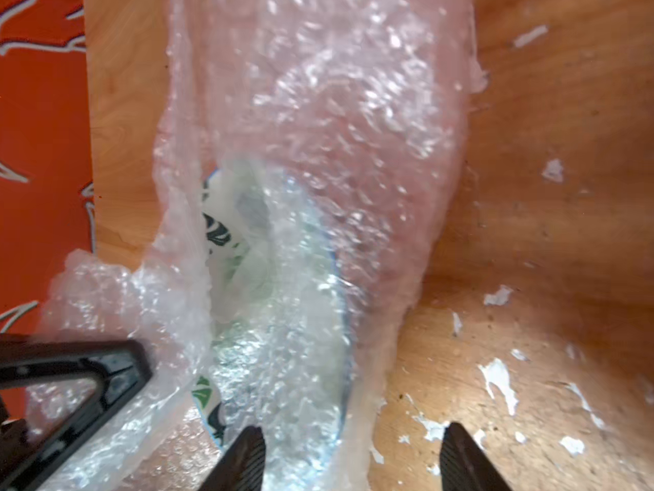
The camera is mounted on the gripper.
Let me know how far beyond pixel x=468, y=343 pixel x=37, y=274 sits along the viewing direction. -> 40.9 cm.
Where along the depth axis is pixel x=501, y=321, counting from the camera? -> 12.2 cm.
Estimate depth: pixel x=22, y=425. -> 14.0 cm.
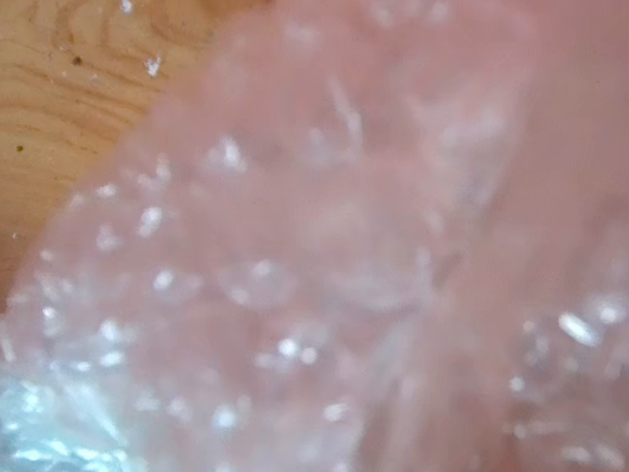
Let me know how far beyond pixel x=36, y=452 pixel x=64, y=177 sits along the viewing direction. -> 5.4 cm.
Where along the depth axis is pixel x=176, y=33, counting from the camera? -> 14.9 cm.
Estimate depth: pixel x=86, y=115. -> 17.1 cm.
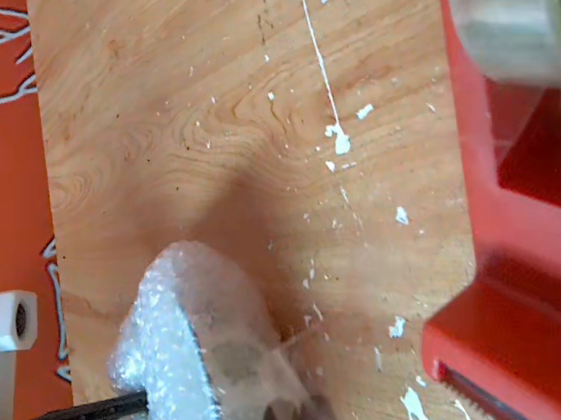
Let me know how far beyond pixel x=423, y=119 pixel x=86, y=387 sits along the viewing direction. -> 49.2 cm.
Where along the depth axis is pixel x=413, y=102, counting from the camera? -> 22.2 cm.
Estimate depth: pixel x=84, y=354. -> 69.5 cm.
